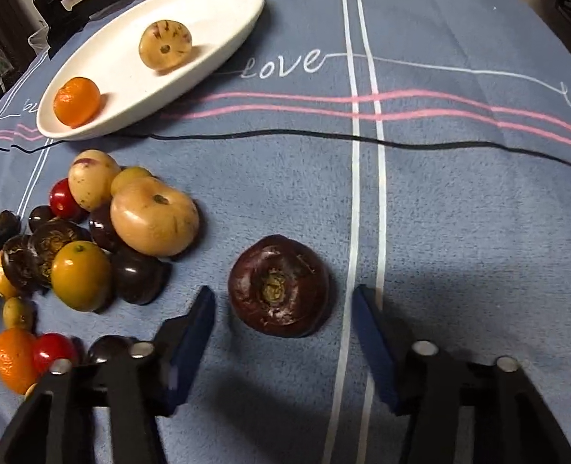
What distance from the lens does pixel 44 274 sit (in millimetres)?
137

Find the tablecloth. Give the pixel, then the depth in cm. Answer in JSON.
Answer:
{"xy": [457, 200], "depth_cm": 12.4}

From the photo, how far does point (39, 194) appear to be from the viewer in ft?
0.671

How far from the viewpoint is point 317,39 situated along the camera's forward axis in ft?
0.629

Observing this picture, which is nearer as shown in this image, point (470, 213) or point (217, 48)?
point (470, 213)

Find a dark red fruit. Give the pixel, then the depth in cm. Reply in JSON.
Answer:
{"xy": [280, 286], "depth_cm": 11.6}

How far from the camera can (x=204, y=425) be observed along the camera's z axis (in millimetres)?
111

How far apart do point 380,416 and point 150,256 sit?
0.417 feet

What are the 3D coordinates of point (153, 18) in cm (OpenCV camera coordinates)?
(-16.7, -26.5, 27.1)

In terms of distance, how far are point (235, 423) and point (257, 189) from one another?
11.6 cm

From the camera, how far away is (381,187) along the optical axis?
5.41 inches

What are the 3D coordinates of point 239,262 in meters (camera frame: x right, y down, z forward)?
(-0.019, 0.013, 0.123)

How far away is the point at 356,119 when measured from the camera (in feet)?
0.506

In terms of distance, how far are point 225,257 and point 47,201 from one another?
0.626ft

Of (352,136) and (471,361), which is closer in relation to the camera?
(471,361)

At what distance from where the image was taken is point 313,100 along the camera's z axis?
0.168 metres

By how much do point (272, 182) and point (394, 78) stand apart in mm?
101

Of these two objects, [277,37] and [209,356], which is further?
[277,37]

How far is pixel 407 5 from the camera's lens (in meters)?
0.190
